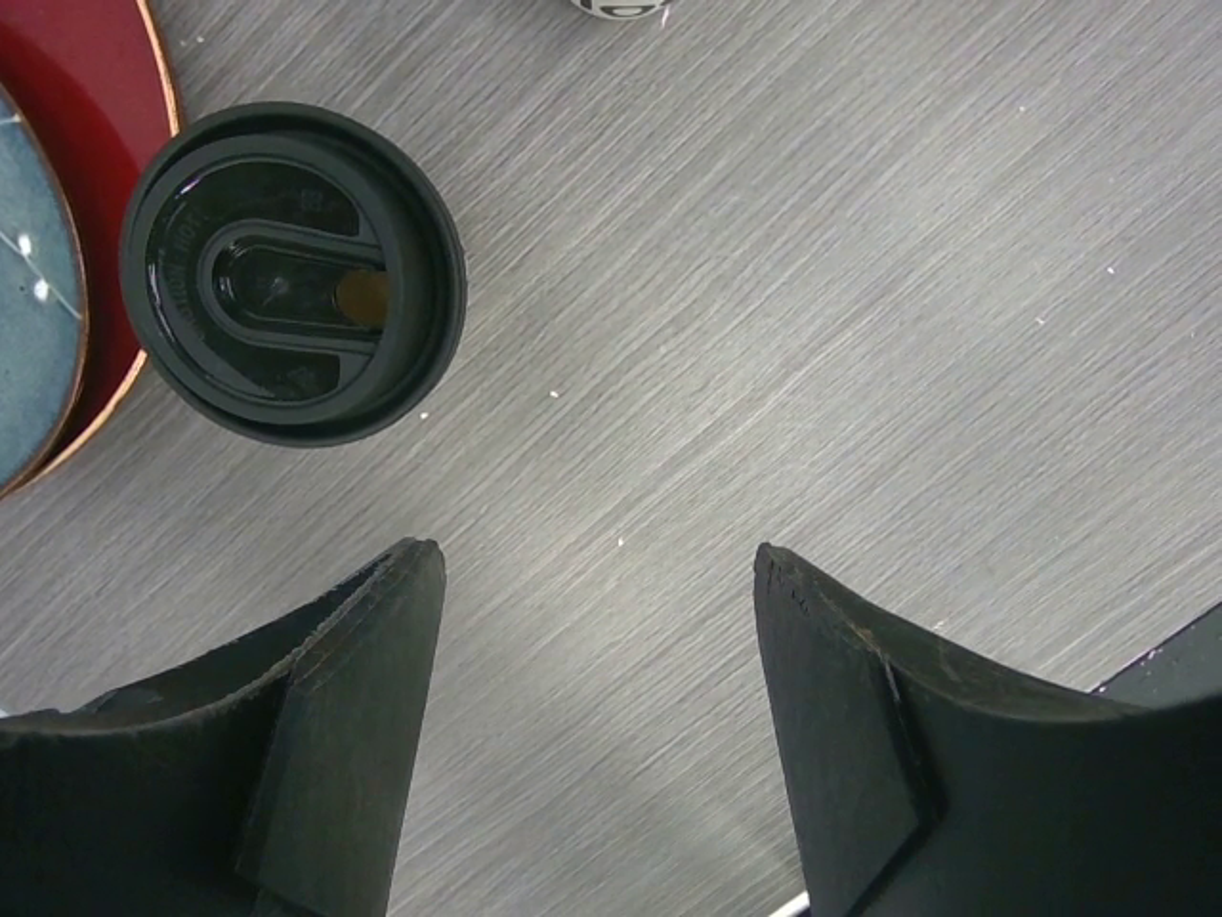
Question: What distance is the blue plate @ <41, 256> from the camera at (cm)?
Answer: 27.3 centimetres, roughly.

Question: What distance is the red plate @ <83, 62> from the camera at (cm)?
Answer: 27.3 centimetres, roughly.

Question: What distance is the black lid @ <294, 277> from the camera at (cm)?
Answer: 18.7 centimetres, roughly.

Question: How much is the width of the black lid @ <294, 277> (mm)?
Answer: Maybe 84 millimetres.

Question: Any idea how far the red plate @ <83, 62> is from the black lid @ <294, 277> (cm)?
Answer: I get 17.6 centimetres.

